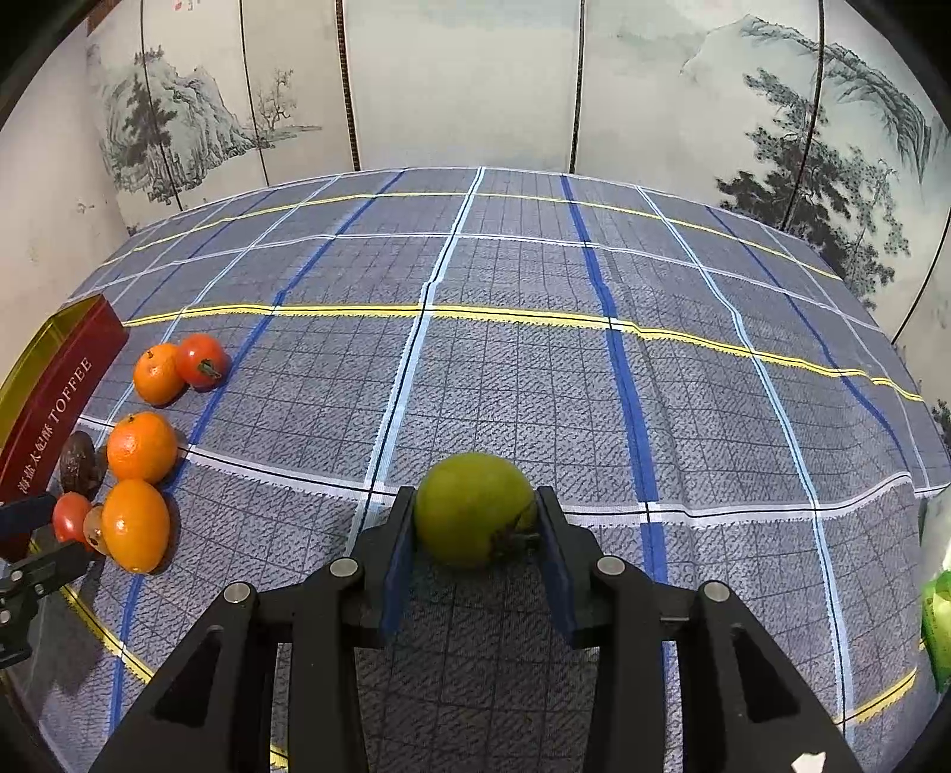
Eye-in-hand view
Which arrow key, left or right, moves a cursor on this image from the small red tomato located at [202, 363] toward the green fruit located at [474, 500]? Answer in JSON.
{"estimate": "right"}
Turn the picture a full 360 degrees. Is the small red tomato located at [202, 363] now to the right or left of the green fruit located at [474, 500]? Answer in JSON.
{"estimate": "left"}
